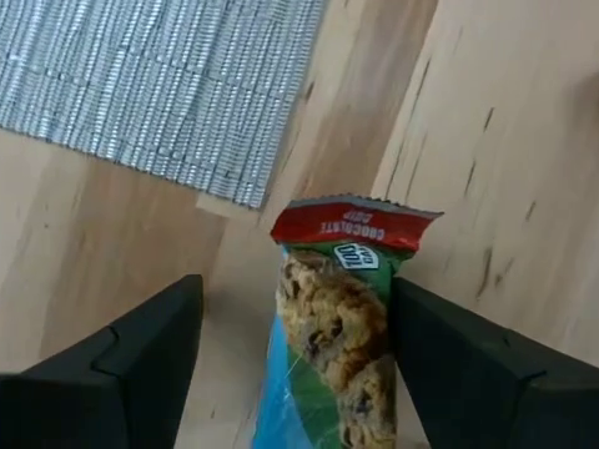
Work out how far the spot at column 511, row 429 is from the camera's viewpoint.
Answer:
about 6.4 cm
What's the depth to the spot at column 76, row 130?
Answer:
about 11.2 cm
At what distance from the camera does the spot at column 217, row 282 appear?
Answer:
about 11.5 cm
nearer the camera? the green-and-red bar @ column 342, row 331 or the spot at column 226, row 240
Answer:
the green-and-red bar @ column 342, row 331
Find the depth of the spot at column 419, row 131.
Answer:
about 11.9 cm
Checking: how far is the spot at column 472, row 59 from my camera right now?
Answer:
about 12.0 cm
